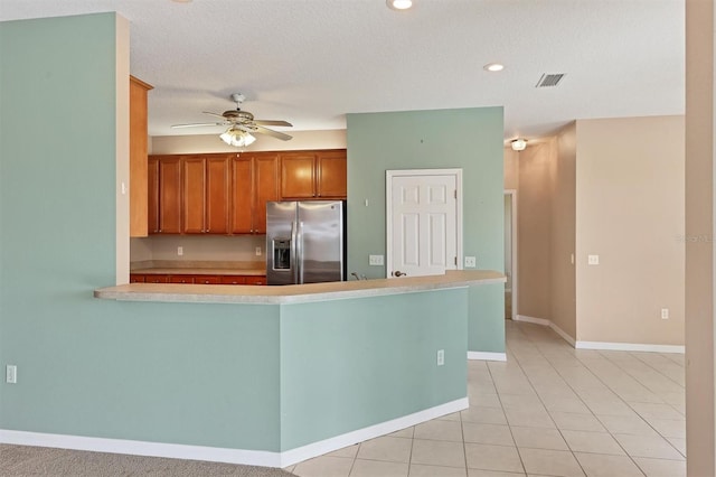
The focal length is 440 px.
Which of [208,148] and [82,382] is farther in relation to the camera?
[208,148]

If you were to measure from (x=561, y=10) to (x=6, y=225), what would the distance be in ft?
12.8

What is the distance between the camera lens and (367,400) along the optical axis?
296 cm

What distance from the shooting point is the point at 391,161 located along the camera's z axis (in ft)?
16.8

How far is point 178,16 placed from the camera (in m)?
2.88

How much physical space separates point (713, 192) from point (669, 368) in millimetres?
3661

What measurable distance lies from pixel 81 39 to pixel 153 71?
0.96m

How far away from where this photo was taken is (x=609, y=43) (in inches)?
127

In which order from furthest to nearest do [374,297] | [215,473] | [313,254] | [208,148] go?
[208,148] → [313,254] → [374,297] → [215,473]

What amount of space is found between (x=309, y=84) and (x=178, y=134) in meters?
3.03

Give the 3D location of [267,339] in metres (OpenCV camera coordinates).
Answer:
(-0.53, 0.60, 2.60)

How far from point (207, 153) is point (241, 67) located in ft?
8.07

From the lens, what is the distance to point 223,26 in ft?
9.89

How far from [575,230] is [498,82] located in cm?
242

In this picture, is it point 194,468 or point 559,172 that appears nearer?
point 194,468

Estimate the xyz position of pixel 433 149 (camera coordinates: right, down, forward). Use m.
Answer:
(0.87, -1.02, 5.07)

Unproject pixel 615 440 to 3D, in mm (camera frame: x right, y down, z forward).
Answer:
(1740, 1363, 2967)

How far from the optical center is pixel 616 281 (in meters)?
5.39

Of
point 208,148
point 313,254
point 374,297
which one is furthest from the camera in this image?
point 208,148

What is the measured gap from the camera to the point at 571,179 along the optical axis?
5652 millimetres

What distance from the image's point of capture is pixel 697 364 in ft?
6.25

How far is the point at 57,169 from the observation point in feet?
9.55

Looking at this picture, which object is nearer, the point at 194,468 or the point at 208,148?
the point at 194,468
